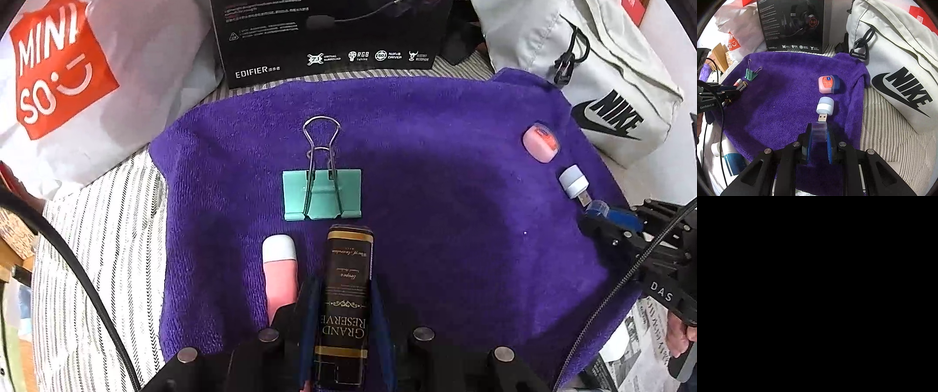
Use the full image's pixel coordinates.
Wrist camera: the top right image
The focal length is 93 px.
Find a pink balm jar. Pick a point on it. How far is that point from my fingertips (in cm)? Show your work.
Where the fingertips would meet: at (820, 128), depth ≈ 12.9 cm
Pink balm jar: at (828, 84), depth ≈ 14.8 cm
Ahead = object depth − fingertip depth = 14.8 − 12.9 = 1.9 cm
Right of the fingertips ≈ 1.3 cm
Down from the fingertips ≈ -6.6 cm
Straight-line distance = √(ahead² + right² + down²) = √(1.9² + 1.3² + (-6.6)²) = 7.0 cm
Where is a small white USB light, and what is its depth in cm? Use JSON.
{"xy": [825, 106], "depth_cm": 12.3}
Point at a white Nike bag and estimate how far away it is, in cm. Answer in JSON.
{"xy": [892, 60], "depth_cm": 9.5}
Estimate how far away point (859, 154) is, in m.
0.068
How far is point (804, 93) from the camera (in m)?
0.160
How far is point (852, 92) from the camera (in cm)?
14.6
